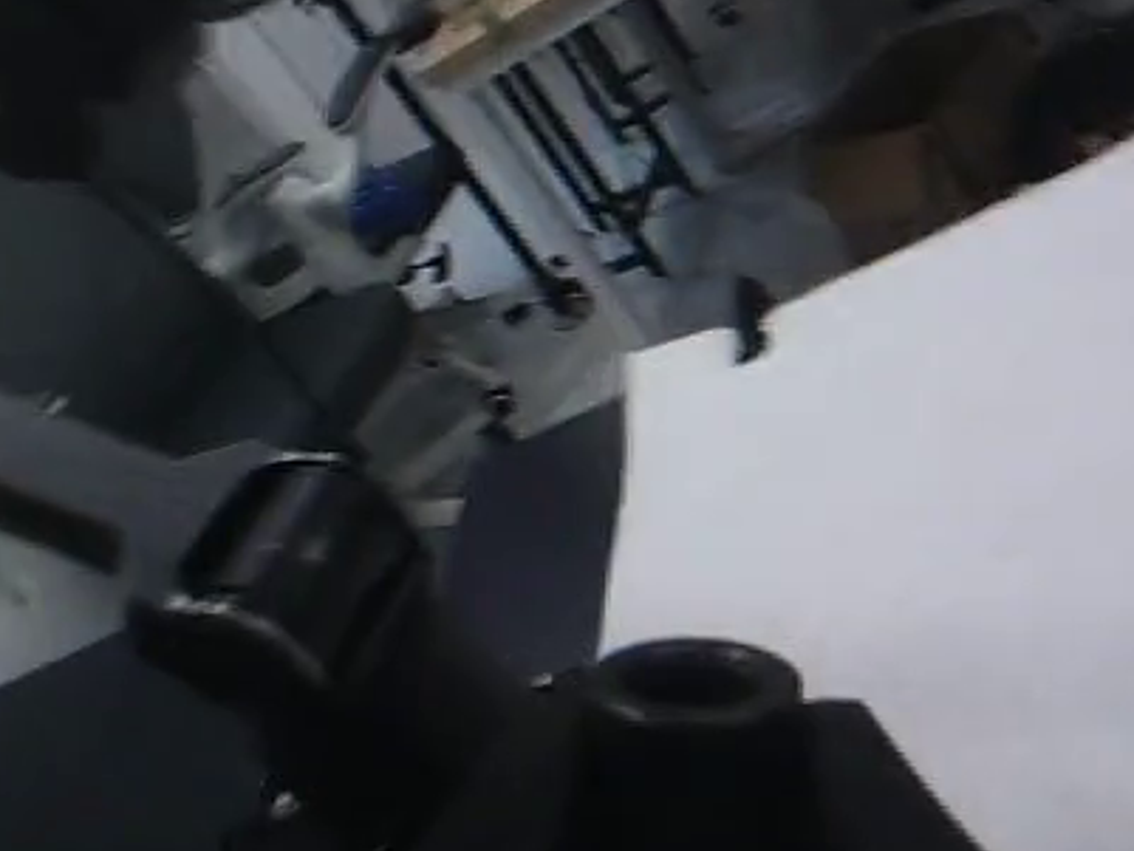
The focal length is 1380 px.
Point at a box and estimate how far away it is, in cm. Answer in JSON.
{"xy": [912, 148], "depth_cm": 197.4}
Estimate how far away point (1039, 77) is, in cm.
205.0
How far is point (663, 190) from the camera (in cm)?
298.7
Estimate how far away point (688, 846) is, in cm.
10.5
